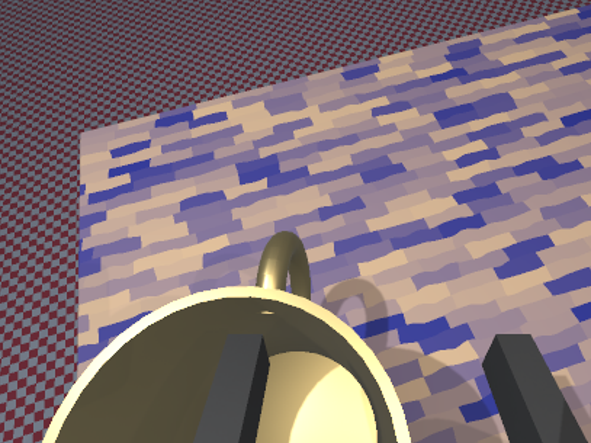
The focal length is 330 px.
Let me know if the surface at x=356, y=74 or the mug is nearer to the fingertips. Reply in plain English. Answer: Should be the mug.
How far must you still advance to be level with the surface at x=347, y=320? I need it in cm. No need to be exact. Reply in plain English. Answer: Around 7 centimeters to go.
